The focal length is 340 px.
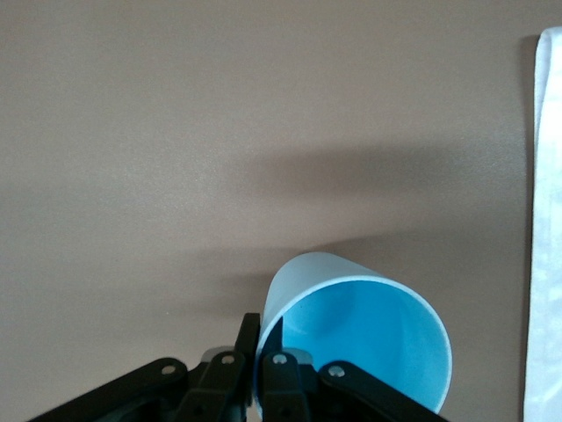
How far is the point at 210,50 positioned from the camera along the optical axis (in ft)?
0.69

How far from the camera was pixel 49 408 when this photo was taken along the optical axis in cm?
24.1

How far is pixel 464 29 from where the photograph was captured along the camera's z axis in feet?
0.67

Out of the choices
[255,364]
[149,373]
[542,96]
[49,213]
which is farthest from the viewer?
[49,213]

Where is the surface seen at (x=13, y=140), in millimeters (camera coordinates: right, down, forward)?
(-178, -49, 222)

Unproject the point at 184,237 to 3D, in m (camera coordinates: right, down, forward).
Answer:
(-0.065, 0.015, 0.225)

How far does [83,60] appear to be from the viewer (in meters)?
0.21

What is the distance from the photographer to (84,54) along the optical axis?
21.4cm

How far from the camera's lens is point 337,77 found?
0.21 meters

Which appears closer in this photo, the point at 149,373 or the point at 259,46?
the point at 149,373

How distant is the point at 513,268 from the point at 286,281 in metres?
0.15

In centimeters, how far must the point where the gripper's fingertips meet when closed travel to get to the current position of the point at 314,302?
6.2

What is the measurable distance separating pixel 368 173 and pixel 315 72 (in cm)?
7.1

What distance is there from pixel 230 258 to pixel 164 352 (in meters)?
0.08

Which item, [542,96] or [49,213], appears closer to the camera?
[542,96]

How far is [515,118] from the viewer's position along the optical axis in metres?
0.21

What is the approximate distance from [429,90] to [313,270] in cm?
13.6

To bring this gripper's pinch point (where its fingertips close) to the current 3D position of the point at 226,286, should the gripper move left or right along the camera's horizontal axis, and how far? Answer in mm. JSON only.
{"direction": "left", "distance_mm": 28}

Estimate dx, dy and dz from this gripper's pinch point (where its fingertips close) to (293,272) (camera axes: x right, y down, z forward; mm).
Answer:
(16, -32, 16)

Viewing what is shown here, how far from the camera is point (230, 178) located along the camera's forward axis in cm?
21.9

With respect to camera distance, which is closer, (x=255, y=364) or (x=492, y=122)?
(x=255, y=364)

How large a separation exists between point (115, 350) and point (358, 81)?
0.794 feet

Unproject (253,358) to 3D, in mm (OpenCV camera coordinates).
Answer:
(-12, 54, 129)

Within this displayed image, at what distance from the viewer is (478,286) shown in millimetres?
220

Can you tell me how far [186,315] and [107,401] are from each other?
0.453ft

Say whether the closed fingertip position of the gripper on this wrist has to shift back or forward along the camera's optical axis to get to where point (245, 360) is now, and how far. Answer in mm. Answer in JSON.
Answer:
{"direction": "back", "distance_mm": 45}

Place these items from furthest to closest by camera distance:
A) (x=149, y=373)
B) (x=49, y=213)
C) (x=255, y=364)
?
(x=49, y=213) → (x=255, y=364) → (x=149, y=373)
